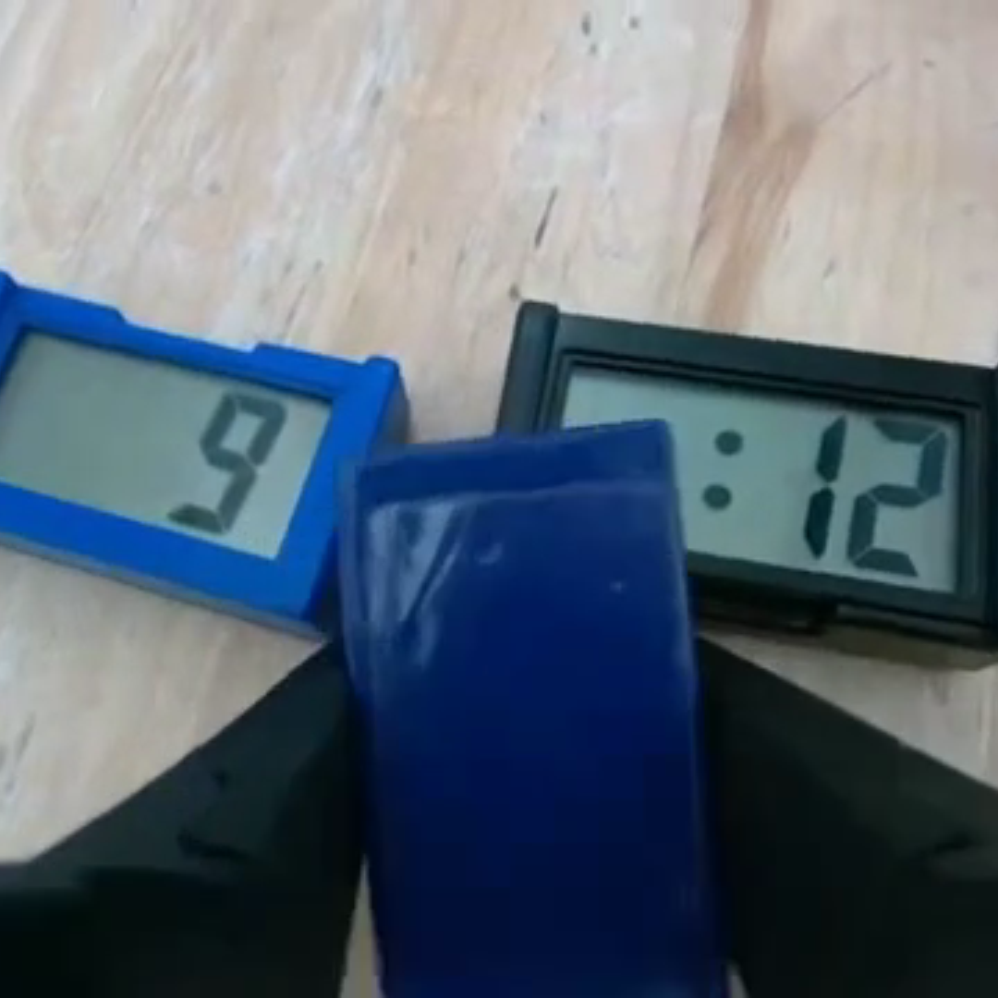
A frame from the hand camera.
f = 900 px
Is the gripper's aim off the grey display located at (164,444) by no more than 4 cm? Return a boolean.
False
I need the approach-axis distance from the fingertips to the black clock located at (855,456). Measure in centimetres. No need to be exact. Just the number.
1
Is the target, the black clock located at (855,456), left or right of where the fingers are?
right
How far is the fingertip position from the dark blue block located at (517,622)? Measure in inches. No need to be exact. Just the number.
1
